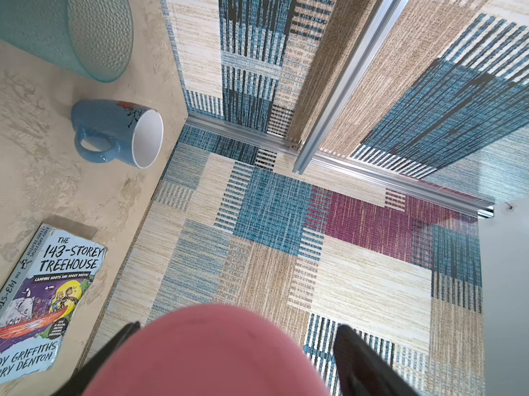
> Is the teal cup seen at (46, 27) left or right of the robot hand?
left
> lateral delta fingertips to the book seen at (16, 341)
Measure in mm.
299 to the left
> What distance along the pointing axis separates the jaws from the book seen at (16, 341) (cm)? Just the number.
14.0
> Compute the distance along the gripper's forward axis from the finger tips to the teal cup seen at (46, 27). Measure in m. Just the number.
0.150
